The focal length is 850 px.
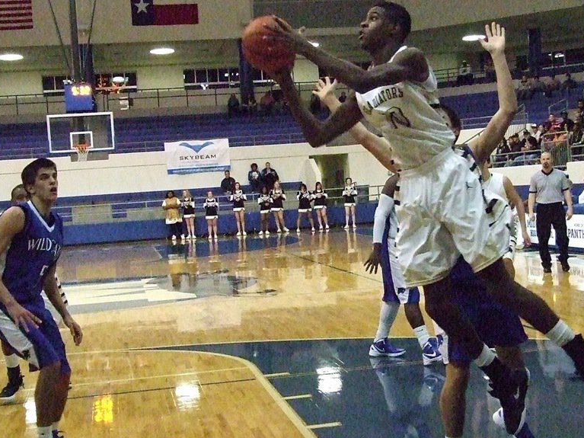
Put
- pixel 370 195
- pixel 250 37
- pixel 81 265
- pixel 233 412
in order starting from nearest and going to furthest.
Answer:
pixel 250 37, pixel 233 412, pixel 81 265, pixel 370 195

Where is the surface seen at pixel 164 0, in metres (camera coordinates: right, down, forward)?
(-4.81, -8.28, 32.31)

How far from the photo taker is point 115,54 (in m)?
35.0

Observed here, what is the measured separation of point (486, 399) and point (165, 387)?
2.53 m

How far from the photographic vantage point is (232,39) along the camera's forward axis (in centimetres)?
3336

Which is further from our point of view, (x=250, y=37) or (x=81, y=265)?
(x=81, y=265)

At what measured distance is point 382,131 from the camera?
3.74 meters

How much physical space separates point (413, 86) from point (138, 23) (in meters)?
29.9

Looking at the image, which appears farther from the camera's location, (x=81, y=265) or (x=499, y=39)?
(x=81, y=265)

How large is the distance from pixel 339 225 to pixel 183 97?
10.4 meters

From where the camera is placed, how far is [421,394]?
5658mm

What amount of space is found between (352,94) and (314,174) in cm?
2599

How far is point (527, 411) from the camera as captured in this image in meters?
5.02

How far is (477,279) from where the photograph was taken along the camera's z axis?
3.95 m

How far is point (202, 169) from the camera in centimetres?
2910

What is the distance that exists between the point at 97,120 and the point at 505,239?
21.3 m

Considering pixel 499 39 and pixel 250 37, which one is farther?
pixel 499 39

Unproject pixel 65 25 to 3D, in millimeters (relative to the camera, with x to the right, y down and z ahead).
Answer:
(-8250, -7067, 31325)

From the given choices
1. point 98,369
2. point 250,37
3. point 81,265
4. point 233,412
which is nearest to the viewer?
point 250,37

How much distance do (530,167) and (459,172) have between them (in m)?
18.5

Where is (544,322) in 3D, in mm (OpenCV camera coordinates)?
(1136, 467, 3767)

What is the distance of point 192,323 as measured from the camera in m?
9.80

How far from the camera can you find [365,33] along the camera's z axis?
12.3 ft
